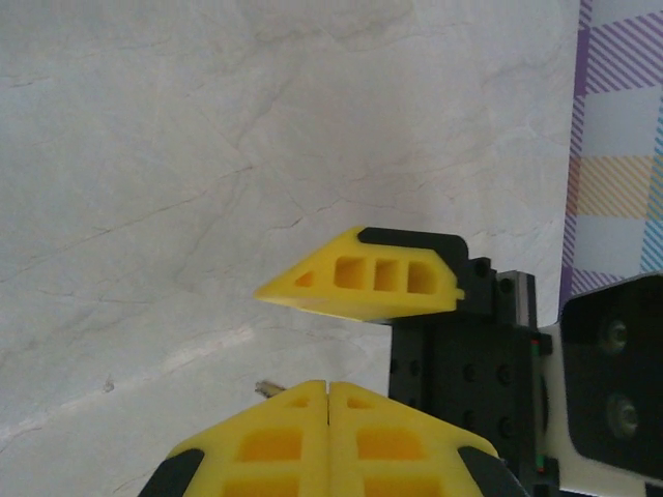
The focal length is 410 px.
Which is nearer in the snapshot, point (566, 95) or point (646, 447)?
point (646, 447)

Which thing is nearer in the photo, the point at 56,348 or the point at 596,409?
the point at 596,409

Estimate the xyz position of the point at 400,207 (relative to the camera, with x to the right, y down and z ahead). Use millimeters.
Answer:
(67, -38, 366)

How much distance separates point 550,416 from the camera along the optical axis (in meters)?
0.132

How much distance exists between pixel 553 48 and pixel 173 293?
0.510 m

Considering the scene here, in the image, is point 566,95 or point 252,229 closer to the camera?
point 252,229

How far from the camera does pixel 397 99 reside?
0.343 meters

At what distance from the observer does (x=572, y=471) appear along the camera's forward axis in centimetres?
12.2

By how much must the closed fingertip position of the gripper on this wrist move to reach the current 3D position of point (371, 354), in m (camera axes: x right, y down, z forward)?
(0.041, 0.061, 0.282)

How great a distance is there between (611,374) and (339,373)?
0.909ft

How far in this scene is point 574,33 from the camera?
0.506m

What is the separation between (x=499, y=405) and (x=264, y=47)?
24.7cm

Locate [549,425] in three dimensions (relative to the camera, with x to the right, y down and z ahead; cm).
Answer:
(7.3, 5.7, 13.2)

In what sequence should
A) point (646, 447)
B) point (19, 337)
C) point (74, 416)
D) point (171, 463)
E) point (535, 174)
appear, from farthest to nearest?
point (535, 174) > point (74, 416) > point (19, 337) > point (646, 447) > point (171, 463)

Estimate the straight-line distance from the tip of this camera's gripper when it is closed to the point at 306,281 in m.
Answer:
0.044

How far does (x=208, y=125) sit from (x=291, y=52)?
8.0 centimetres

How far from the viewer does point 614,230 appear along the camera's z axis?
0.591 meters

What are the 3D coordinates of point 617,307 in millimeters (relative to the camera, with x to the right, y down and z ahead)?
(68, 13, 93)

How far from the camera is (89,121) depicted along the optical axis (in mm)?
213

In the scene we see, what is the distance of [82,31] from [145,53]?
1.20 inches

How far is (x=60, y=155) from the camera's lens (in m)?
0.208

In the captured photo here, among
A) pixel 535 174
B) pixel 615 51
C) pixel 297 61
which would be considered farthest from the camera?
pixel 615 51

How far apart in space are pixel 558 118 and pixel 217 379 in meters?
0.512

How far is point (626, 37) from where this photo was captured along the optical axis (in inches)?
20.94

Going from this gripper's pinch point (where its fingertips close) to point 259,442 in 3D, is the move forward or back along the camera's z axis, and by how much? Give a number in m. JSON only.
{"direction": "back", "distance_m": 0.021}

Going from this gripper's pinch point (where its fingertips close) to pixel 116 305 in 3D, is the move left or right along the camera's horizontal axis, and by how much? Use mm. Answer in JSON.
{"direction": "left", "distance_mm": 123}

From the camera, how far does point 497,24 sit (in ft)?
1.341
